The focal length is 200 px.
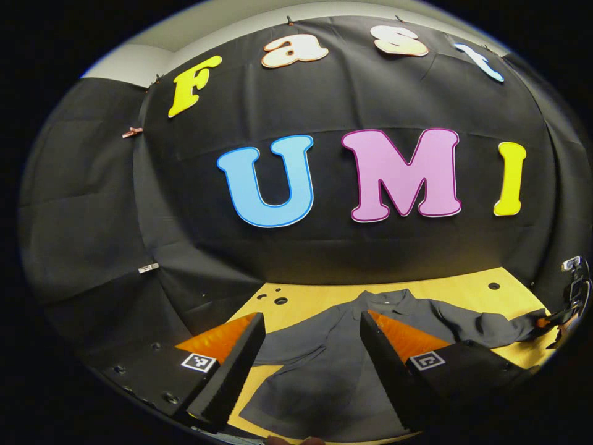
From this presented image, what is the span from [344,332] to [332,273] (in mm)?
270

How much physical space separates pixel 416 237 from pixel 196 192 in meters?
0.824

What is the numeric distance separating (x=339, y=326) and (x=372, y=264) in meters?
0.272

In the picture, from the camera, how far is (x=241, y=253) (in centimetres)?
76.4

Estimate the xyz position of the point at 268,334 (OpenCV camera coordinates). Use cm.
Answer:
(-9.3, 38.9, 51.4)

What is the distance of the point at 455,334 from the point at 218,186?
0.935m

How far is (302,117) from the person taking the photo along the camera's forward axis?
522 millimetres

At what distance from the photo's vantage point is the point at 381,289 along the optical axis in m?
0.655

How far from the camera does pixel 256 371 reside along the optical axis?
0.355 meters

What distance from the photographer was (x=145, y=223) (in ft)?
2.257

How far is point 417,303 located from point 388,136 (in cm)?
60.7

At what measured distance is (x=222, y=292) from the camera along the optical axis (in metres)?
0.830

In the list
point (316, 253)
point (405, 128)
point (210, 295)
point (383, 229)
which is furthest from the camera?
point (210, 295)

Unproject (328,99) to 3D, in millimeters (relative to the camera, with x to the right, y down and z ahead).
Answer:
(89, -422, 482)

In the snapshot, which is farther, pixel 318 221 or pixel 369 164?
pixel 318 221

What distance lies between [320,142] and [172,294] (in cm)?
92.7

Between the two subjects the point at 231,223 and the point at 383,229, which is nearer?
the point at 383,229

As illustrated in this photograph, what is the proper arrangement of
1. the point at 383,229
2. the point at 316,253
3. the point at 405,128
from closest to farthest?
the point at 405,128, the point at 383,229, the point at 316,253

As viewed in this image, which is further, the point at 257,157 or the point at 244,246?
the point at 244,246

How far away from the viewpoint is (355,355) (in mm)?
383

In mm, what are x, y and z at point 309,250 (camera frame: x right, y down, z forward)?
(46, 112, 689)

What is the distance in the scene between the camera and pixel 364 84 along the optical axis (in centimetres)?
43.2

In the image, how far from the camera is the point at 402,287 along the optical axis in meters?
0.633
